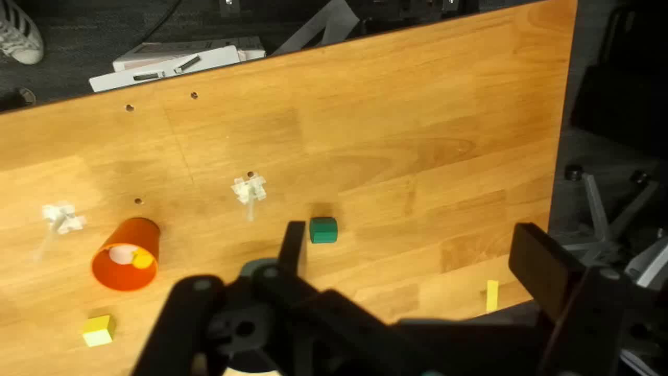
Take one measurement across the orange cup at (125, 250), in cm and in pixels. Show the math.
True size ≈ 9.5 cm
Edge pixels: (122, 290), (128, 219)
Size in the image = √((128 − 122)² + (290 − 219)²) = 71 px
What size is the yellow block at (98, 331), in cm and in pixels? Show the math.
True size ≈ 4.3 cm
Edge pixels: (96, 317), (101, 344)
Size in the image = √((101 − 96)² + (344 − 317)²) = 27 px
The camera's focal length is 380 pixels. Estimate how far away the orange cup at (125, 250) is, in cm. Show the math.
Distance from the camera = focal length × true size ÷ size in the image = 380 × 9.5 ÷ 71 = 50.8 cm
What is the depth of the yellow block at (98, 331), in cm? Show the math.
Distance from the camera = focal length × true size ÷ size in the image = 380 × 4.3 ÷ 27 = 60.5 cm
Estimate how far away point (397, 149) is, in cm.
59.1
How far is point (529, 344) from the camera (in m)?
0.089
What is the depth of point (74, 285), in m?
0.576
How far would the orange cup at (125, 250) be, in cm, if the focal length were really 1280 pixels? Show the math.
Distance from the camera = focal length × true size ÷ size in the image = 1280 × 9.5 ÷ 71 = 171.3 cm
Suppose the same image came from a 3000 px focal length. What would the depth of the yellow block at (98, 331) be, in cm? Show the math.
Distance from the camera = focal length × true size ÷ size in the image = 3000 × 4.3 ÷ 27 = 477.8 cm
